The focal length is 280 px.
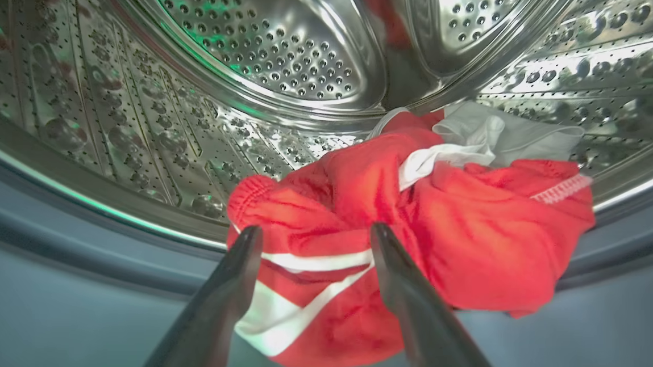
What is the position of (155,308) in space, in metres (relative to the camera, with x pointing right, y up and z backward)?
(-0.072, -0.053, -0.111)

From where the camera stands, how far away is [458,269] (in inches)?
4.59

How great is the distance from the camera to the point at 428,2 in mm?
298

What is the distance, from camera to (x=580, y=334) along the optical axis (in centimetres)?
10.0

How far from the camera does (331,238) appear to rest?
12.4cm

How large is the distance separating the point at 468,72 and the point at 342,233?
11.93 inches

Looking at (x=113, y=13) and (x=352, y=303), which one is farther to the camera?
(x=113, y=13)

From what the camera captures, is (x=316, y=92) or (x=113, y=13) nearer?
(x=113, y=13)

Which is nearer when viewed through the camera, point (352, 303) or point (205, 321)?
point (205, 321)

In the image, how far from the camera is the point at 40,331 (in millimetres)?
82

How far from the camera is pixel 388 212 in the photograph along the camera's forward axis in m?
0.131

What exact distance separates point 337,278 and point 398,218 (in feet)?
0.130

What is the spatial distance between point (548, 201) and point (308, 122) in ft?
1.028

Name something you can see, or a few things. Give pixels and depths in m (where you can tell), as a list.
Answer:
- grey rubber ring (75, 326)
- clothes (417, 223): 0.125 m
- steel drum (274, 54): 0.353 m

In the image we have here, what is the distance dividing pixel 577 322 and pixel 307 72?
0.352 meters

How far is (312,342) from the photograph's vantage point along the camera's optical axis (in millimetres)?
110

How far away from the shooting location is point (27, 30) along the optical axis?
0.187m

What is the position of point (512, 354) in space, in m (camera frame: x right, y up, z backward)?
(0.079, -0.073, -0.111)
